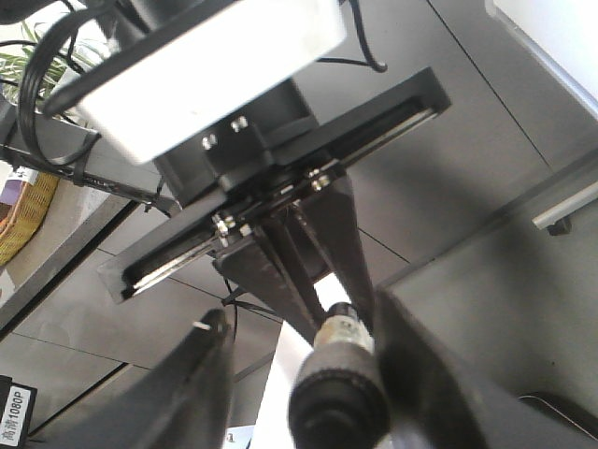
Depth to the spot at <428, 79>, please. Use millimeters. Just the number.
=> 192
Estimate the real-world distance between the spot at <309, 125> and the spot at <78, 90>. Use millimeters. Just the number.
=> 89
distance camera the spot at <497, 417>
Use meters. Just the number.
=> 0.066
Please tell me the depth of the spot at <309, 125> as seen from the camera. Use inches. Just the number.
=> 7.0
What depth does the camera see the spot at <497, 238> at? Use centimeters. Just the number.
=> 119.0
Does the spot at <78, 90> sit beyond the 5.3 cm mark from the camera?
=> Yep
